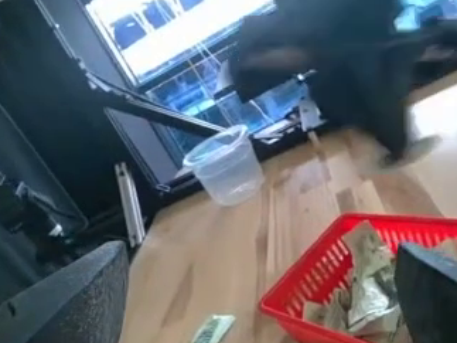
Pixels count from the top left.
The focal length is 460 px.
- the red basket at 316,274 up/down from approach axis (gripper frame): down 139mm
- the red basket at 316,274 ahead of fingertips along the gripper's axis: 217mm
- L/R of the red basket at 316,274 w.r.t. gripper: right
